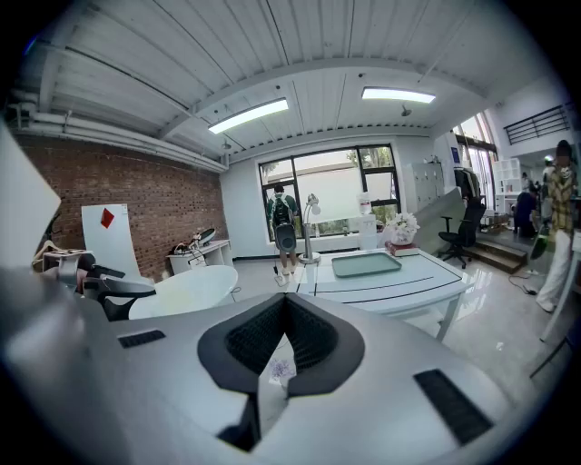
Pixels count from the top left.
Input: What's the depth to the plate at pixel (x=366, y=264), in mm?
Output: Close to 666 mm.
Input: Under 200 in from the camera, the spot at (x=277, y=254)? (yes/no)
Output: Yes
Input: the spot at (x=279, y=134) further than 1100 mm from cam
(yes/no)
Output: Yes
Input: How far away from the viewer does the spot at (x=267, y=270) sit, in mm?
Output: The camera is 2817 mm from the spot at (x=267, y=270).
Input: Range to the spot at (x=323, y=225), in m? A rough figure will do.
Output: It's roughly 3.45 m from the lens.
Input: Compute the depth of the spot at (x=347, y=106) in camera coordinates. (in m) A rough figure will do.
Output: Looks like 1.87 m.
